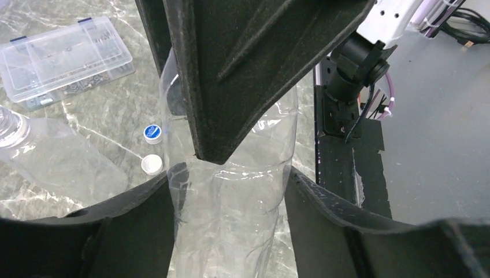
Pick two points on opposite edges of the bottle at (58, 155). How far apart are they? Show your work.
Real size ≈ 6.9 cm
Endpoints: (41, 187), (72, 130)
Size in pixels = √((72 − 41)² + (187 − 130)²) = 65 px
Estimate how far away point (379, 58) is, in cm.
36.5
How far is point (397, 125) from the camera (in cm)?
47.8
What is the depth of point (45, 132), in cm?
22.6
